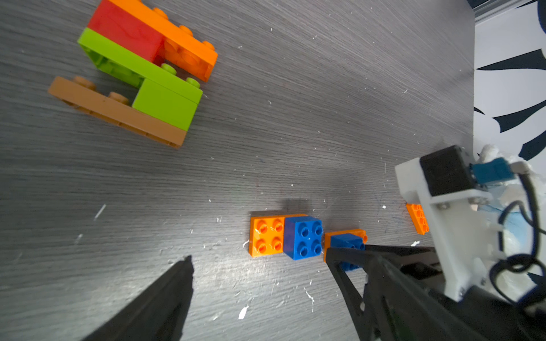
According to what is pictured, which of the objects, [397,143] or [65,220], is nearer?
[65,220]

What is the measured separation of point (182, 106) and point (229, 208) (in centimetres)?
8.7

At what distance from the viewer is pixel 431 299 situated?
6.4 cm

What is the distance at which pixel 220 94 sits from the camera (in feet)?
0.55

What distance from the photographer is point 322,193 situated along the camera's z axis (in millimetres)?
226

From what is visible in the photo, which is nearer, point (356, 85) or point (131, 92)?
point (131, 92)

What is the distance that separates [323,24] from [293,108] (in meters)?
0.11

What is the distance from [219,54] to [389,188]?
0.29 meters

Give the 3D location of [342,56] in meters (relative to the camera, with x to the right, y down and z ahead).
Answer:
(0.086, -0.132, 0.249)

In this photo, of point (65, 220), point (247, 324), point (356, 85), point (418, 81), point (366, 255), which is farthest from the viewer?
point (418, 81)

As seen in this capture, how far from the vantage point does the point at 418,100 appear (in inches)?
13.77

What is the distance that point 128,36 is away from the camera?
0.365 feet

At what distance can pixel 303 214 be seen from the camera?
0.677 ft

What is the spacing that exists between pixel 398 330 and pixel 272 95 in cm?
18.3

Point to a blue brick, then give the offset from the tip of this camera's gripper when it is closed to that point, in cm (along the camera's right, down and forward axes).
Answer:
(288, 236), offset (1.1, 1.2, 8.3)

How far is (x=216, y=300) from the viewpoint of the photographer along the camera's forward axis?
16.2 centimetres

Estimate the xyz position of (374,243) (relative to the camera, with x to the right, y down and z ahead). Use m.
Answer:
(0.142, 0.106, 0.275)

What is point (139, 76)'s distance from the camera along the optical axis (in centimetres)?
11.9

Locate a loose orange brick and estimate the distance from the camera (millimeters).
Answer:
(417, 218), 318 millimeters
